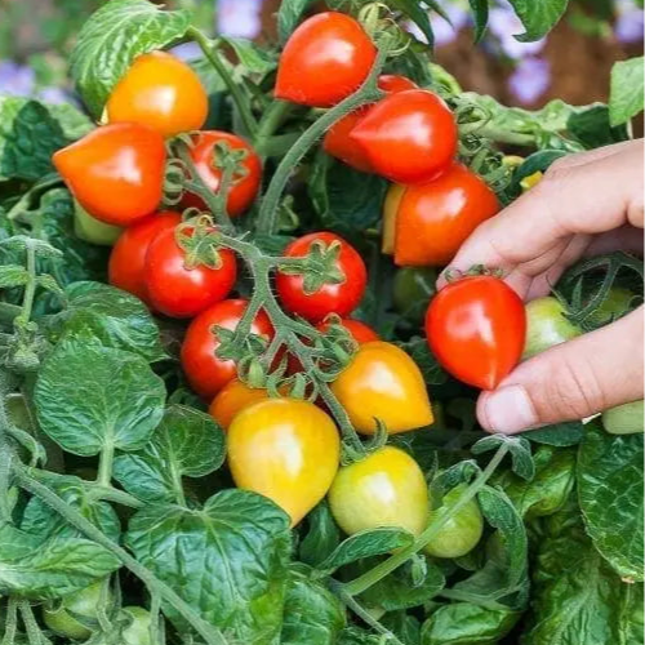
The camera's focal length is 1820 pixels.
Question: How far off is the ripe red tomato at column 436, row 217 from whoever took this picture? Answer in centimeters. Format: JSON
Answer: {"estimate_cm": 57.9}

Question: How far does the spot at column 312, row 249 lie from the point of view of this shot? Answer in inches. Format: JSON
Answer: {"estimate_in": 21.1}

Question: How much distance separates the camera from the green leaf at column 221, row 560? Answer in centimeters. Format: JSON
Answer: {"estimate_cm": 46.7}

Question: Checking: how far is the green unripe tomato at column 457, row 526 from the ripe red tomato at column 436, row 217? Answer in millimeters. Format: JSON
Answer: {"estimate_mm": 106}

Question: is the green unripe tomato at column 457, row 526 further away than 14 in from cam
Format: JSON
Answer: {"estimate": true}

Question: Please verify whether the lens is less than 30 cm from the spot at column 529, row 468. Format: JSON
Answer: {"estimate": false}

